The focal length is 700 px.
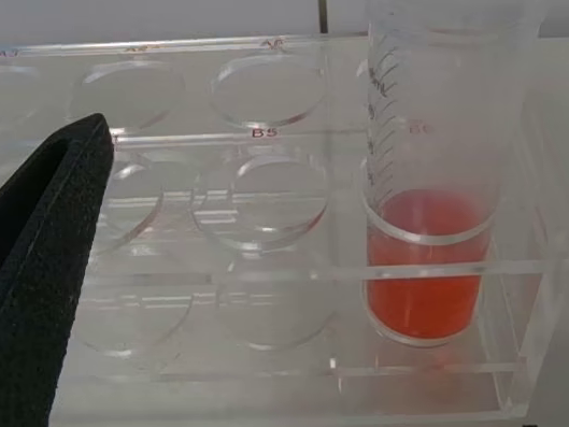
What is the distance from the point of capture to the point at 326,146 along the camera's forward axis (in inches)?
10.70

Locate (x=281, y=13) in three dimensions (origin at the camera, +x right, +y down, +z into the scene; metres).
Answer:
(-0.001, -0.092, 0.313)

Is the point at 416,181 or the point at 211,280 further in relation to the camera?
the point at 211,280

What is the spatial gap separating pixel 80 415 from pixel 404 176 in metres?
0.130

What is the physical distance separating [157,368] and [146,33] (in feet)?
0.547

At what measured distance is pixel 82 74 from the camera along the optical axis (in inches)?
12.73

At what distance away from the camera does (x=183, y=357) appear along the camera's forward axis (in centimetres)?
22.1

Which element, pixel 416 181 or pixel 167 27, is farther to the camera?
pixel 167 27

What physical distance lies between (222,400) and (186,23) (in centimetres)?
17.8

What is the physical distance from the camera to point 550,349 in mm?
217

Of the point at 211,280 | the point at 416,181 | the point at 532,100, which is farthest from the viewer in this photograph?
the point at 532,100

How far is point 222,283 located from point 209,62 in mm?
131

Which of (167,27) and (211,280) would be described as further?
(167,27)

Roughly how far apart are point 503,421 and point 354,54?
179 mm

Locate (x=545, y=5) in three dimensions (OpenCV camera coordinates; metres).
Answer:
(0.123, -0.097, 0.310)

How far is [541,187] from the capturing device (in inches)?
10.43

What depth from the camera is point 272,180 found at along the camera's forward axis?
0.261 m

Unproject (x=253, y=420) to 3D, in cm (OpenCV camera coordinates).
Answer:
(-0.9, 6.0, 21.0)

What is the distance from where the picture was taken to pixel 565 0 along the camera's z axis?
0.309 metres

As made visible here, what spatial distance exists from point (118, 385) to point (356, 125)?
0.438ft

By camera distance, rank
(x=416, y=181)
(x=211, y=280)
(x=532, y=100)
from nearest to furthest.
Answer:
(x=416, y=181) < (x=211, y=280) < (x=532, y=100)

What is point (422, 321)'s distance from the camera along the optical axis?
0.176 meters

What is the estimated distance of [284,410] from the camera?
21.1 cm
